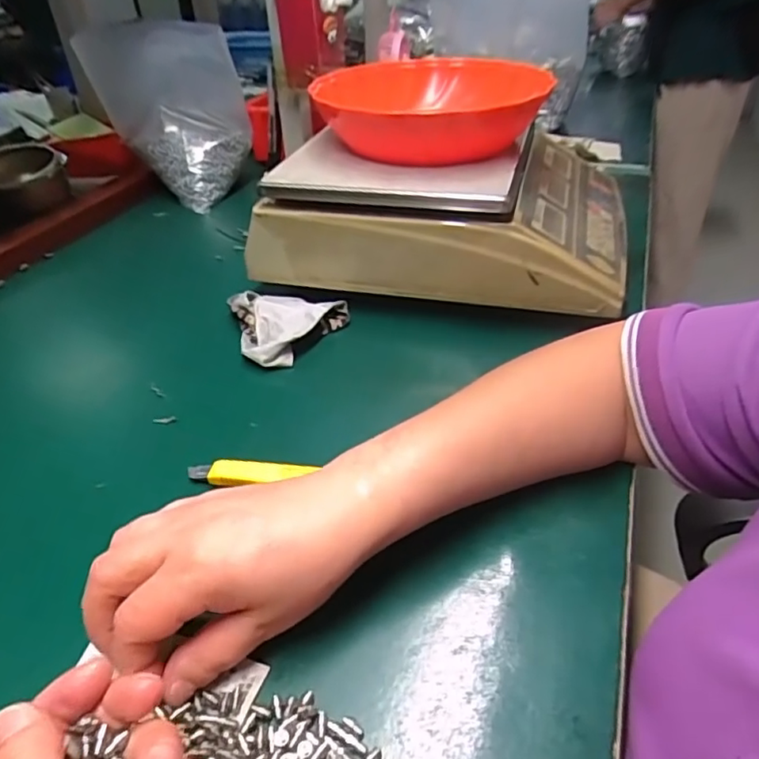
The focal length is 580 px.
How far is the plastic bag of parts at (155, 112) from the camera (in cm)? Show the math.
Endpoints: (112, 23), (207, 211)
True size ≈ 25.8 cm
Size in pixels = √((207 − 112)² + (211 − 23)²) = 211 px
Distance = focal length × true size / size in pixels = 580 × 25.8 / 211 = 70.9 cm
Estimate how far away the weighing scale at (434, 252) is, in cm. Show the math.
Endpoints: (253, 205), (628, 243)
True size ≈ 35.5 cm
Size in pixels = √((628 − 253)² + (243 − 205)²) = 377 px
Distance = focal length × true size / size in pixels = 580 × 35.5 / 377 = 54.6 cm
